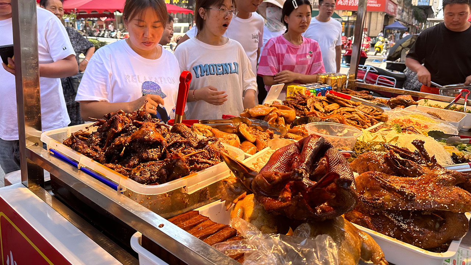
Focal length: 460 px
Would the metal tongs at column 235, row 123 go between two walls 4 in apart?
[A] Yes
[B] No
A
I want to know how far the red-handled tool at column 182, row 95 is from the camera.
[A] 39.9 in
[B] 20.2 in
A
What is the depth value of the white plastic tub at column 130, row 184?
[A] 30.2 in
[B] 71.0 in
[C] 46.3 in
A
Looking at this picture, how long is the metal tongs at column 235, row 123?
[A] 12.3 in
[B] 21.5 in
A
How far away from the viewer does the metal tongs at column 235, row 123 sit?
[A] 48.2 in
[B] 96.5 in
A
